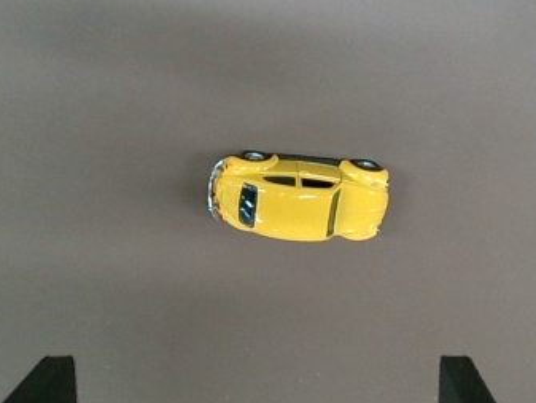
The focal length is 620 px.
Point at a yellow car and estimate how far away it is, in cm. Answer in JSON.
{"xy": [296, 198], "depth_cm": 35.3}
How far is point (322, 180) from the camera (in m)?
0.360
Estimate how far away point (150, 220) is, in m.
0.386
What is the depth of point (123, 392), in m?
0.426
